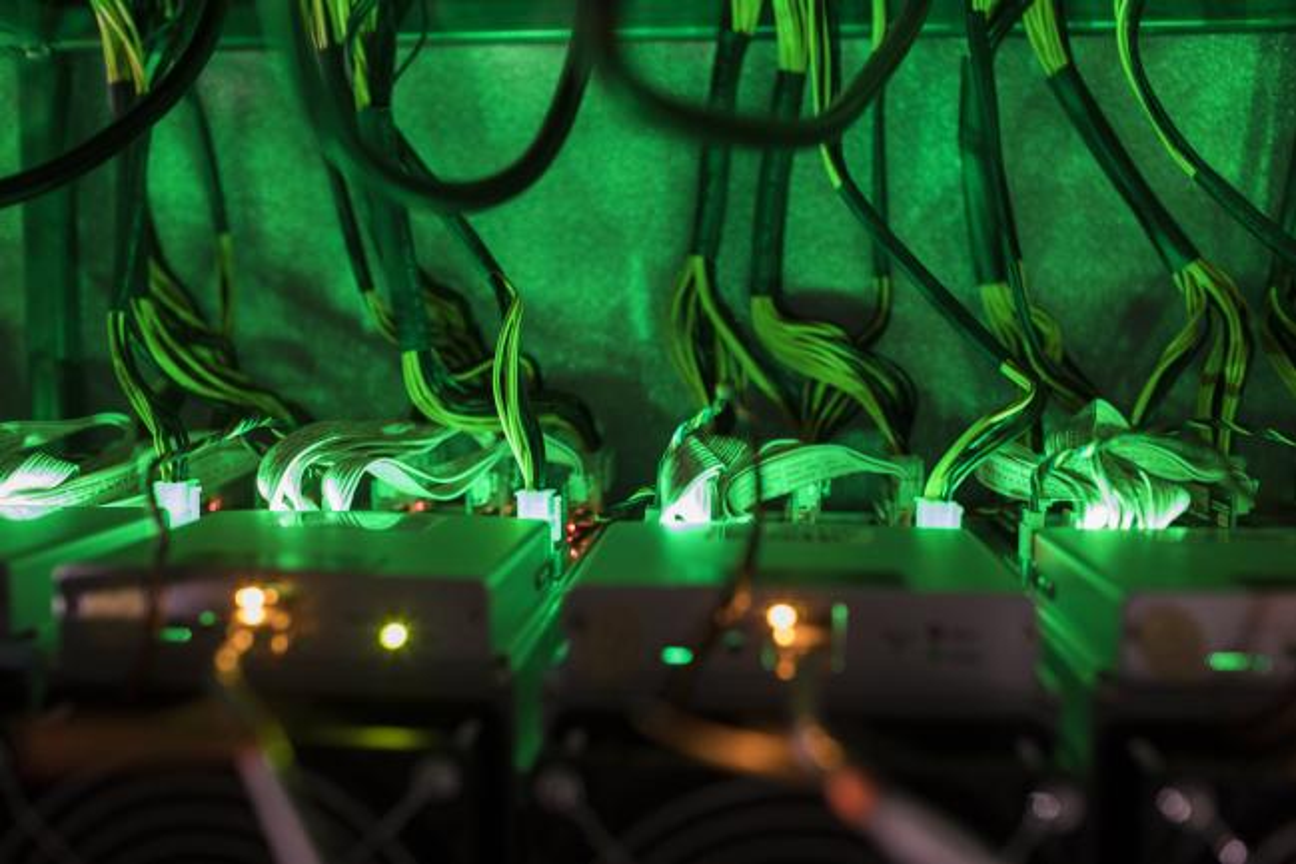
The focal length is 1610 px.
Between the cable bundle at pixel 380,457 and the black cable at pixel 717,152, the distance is 15.8 cm.
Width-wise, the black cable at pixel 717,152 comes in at 0.9 cm.
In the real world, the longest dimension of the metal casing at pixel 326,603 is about 12.4 cm.
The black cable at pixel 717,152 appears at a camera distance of 54.7 cm.
